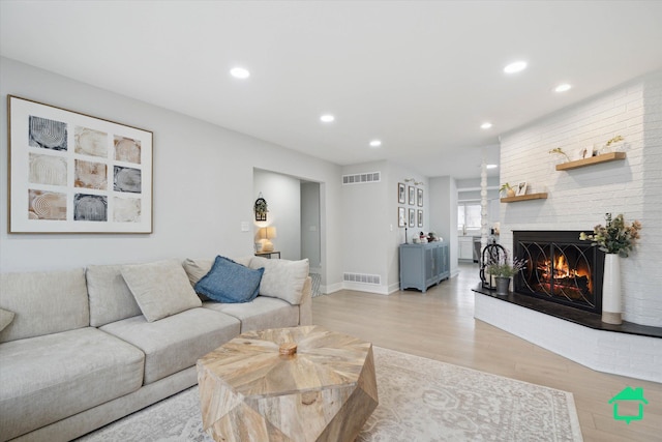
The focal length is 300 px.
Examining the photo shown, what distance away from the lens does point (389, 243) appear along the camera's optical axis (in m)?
5.66

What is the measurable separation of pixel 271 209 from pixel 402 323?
12.3 feet

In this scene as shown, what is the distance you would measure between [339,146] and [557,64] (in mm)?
2846

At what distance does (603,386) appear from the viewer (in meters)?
2.29

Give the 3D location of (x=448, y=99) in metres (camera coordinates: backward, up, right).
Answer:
(-3.02, 1.20, 1.17)

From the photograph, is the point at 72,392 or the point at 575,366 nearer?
the point at 72,392

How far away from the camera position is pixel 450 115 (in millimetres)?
3436

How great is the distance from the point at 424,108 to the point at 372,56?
3.92ft

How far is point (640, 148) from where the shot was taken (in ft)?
8.61

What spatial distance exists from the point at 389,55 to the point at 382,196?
3.52 m

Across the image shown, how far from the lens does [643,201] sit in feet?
8.53

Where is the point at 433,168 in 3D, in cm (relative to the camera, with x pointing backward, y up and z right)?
(-655, 114, 222)

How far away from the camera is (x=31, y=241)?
2.33m

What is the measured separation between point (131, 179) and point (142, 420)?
6.73ft

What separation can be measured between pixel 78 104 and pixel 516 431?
4.00 meters

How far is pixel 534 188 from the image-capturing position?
3652mm

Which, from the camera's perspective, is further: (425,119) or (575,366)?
(425,119)

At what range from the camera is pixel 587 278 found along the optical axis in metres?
3.10

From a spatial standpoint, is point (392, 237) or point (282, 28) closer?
point (282, 28)

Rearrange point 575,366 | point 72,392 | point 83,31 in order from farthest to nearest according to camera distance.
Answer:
point 575,366 > point 83,31 > point 72,392

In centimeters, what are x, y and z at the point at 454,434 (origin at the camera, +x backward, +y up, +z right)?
(-175, -123, 71)

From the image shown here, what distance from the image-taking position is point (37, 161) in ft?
7.66

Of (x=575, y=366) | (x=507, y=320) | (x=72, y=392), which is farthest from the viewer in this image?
(x=507, y=320)
